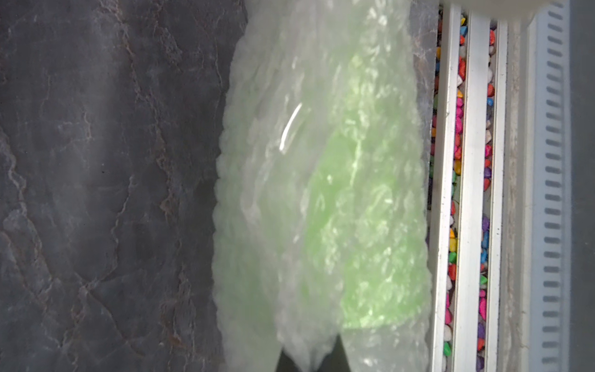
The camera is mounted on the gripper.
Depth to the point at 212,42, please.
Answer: 192 millimeters.
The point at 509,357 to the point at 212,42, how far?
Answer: 298 millimeters.
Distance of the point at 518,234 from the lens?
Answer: 254 millimeters.
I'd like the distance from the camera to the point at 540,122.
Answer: 262 millimeters.
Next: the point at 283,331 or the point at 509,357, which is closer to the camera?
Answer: The point at 283,331.
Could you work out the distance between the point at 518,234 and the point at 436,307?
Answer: 89 millimeters.
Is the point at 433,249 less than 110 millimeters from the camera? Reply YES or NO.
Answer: NO.
